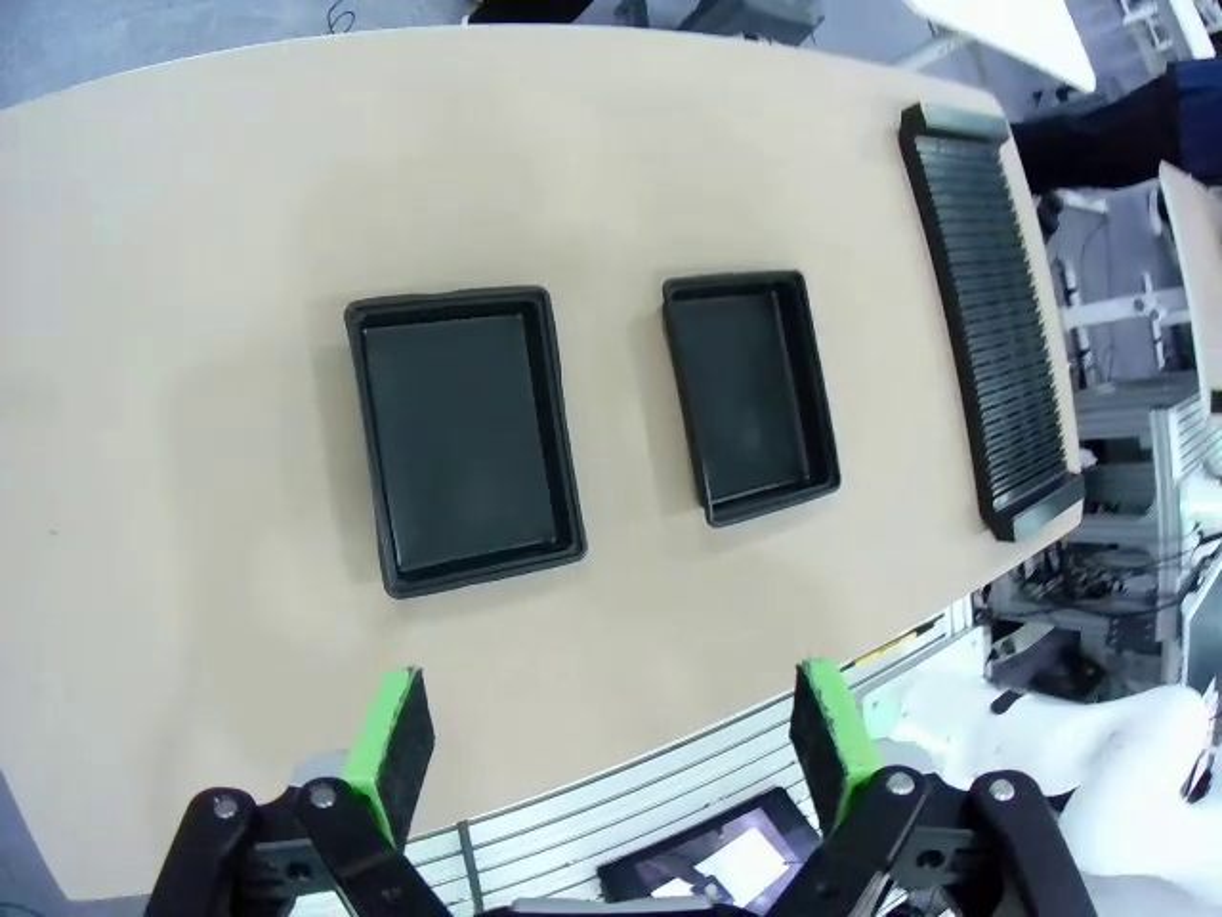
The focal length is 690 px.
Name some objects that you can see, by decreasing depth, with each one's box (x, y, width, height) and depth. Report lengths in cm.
black tablet: [598, 789, 221, 126], 66.5 cm
black slotted rack: [899, 105, 186, 438], 65.5 cm
black plastic tray: [663, 271, 177, 256], 56.2 cm
black plastic tray: [346, 288, 240, 310], 46.7 cm

